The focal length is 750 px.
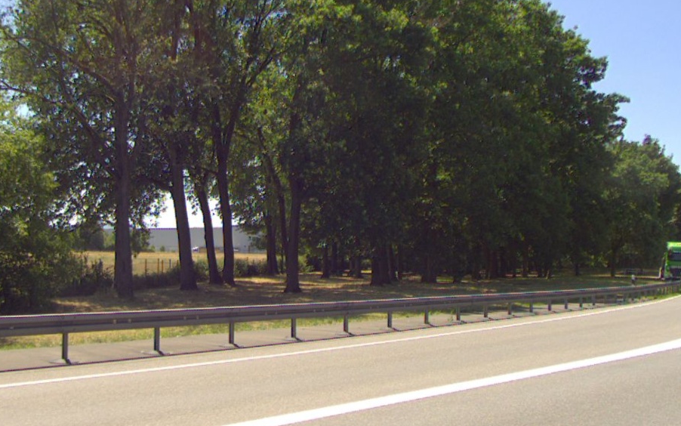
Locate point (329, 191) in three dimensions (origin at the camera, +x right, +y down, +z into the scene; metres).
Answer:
(-0.62, -0.99, 36.78)

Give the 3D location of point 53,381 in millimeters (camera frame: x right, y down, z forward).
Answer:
(-3682, 2089, 9096)

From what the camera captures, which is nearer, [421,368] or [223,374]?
[223,374]

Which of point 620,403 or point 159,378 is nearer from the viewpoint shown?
point 620,403

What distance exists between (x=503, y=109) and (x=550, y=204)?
7.56 metres

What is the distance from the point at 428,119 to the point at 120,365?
111 ft

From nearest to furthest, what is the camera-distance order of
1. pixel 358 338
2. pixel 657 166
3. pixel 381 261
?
pixel 358 338
pixel 381 261
pixel 657 166

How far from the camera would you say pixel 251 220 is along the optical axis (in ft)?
216

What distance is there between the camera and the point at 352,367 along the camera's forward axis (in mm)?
11095

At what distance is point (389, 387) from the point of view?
9.39 m

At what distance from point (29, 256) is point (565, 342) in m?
14.8

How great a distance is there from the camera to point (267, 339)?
15.5 metres

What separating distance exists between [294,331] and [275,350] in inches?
120

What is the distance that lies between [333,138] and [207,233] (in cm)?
1574

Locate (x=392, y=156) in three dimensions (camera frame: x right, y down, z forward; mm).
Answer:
(2174, -2406, 35362)

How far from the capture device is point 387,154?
116 ft

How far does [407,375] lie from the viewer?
1057 centimetres

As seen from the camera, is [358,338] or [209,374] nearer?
[209,374]

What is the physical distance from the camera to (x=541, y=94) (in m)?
56.7

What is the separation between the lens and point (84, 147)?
32595 mm

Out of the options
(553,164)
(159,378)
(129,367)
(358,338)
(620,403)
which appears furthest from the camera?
(553,164)

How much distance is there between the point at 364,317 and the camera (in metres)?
22.3

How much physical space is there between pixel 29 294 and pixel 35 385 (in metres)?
13.6
